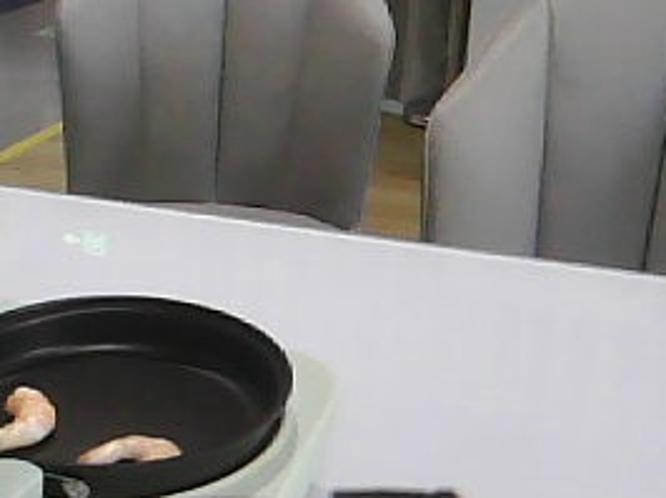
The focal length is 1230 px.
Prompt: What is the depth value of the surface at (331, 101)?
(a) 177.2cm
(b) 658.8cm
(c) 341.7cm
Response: (a) 177.2cm

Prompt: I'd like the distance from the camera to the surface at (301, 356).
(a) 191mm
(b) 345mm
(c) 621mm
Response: (c) 621mm

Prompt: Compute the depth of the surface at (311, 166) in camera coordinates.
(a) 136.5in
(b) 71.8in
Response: (b) 71.8in

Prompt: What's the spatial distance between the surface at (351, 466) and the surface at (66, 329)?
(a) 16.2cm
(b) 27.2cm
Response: (a) 16.2cm

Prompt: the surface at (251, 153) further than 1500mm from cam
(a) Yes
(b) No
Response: (a) Yes

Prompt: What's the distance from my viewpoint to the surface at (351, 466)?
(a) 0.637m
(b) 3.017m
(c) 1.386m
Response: (a) 0.637m

